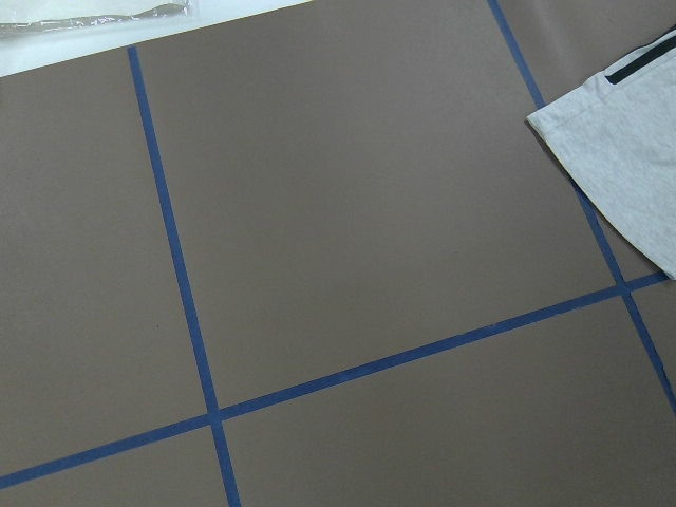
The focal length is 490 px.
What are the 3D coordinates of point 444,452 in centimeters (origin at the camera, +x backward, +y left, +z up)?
(-43.3, -9.3, -17.3)

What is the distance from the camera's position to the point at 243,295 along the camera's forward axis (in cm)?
46.4

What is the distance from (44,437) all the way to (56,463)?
0.97 inches

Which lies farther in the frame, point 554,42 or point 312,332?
point 554,42

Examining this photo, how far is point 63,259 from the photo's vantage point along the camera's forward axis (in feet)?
1.54

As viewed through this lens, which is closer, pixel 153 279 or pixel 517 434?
pixel 517 434

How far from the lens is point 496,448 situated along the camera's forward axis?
1.425 ft

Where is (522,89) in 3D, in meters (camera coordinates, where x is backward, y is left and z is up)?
(-0.526, -0.197, 0.179)

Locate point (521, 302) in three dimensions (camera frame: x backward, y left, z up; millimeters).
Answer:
(-467, -174, -44)

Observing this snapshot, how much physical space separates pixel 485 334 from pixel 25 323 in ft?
1.40

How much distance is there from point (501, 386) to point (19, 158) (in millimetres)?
520

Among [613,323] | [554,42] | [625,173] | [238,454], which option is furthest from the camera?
[554,42]

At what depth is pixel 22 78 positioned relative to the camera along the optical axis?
51.8cm

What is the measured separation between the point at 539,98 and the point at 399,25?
171mm

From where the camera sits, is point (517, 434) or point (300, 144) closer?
point (517, 434)

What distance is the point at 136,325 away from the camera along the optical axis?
0.46m

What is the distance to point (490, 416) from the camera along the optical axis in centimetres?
44.1

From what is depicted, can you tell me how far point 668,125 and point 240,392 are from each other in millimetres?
516

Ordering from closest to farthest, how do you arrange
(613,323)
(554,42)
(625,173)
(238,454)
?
1. (238,454)
2. (613,323)
3. (625,173)
4. (554,42)

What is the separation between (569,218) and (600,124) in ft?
0.37

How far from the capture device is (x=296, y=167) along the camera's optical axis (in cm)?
49.8

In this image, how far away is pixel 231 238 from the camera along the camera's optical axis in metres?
0.48

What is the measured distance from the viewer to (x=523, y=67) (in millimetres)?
533
